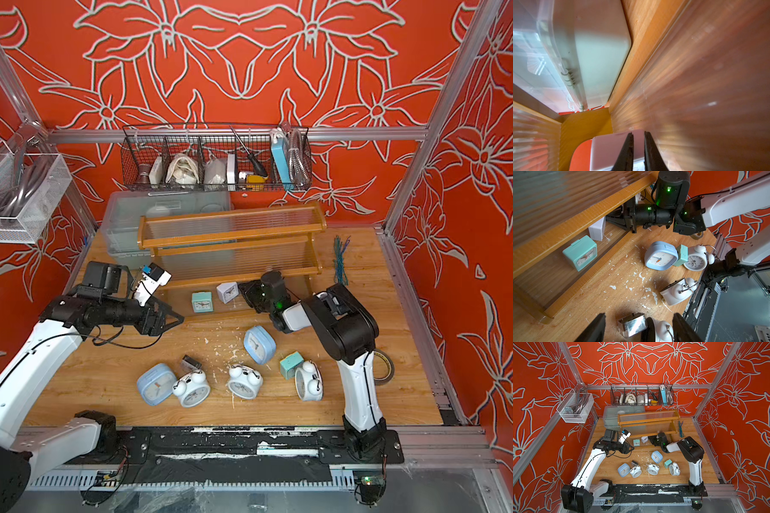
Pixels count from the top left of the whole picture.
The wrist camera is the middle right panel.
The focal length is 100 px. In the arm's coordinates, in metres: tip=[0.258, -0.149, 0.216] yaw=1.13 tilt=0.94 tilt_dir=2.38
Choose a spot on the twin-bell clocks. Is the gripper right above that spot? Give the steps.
Twin-bell clocks: at (656, 337)
Where the gripper would land: (606, 310)
Error right in the picture ≈ 0.091 m
Error up in the picture ≈ -0.047 m
Picture right, in the arm's axes = (cos(yaw), sin(yaw)) = (cos(1.13), sin(1.13)) = (0.427, 0.904)
Picture up, in the arm's axes = (-sin(yaw), cos(yaw)) = (-0.904, 0.427)
Move = error right · picture right + error up · picture up = 0.091 · (0.427, 0.904) + (-0.047) · (-0.904, 0.427) = (0.081, 0.062) m
Goal = tip + move = (0.258, -0.149) + (0.081, 0.062) = (0.339, -0.087) m
Length of the move = √(0.081² + 0.062²) = 0.102 m
Lined up (within 0.02 m)? 0.102 ≥ 0.02, so no
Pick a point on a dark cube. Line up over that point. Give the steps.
Dark cube: at (631, 325)
Where the gripper would land: (606, 310)
Error right in the picture ≈ 0.047 m
Error up in the picture ≈ -0.029 m
Picture right, in the arm's axes = (cos(yaw), sin(yaw)) = (cos(1.13), sin(1.13)) = (0.427, 0.904)
Picture up, in the arm's axes = (-sin(yaw), cos(yaw)) = (-0.904, 0.427)
Move = error right · picture right + error up · picture up = 0.047 · (0.427, 0.904) + (-0.029) · (-0.904, 0.427) = (0.046, 0.030) m
Goal = tip + move = (0.258, -0.149) + (0.046, 0.030) = (0.304, -0.119) m
Length of the move = √(0.046² + 0.030²) = 0.055 m
Lined up before moving (within 0.02 m)? 0.055 ≥ 0.02, so no
